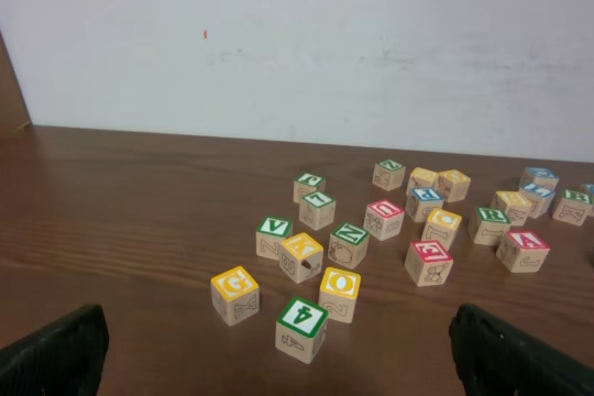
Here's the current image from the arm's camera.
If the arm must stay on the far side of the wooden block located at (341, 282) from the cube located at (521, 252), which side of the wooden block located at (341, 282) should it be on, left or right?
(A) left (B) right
A
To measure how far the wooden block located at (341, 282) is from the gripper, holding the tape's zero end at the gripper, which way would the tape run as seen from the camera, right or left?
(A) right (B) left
A
